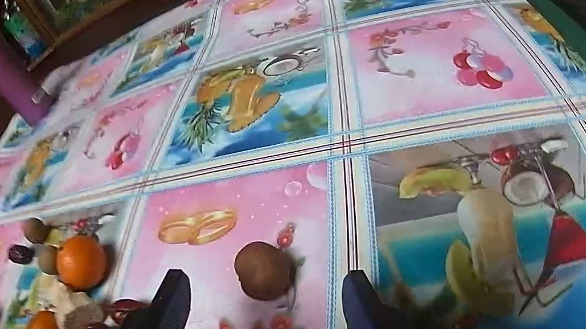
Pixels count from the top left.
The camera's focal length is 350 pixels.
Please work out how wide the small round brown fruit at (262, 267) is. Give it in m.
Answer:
0.024 meters
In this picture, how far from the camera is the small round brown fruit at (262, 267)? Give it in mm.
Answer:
145 millimeters
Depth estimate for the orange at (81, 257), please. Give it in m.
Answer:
0.189 meters
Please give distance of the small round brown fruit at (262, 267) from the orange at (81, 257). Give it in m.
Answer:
0.119 meters
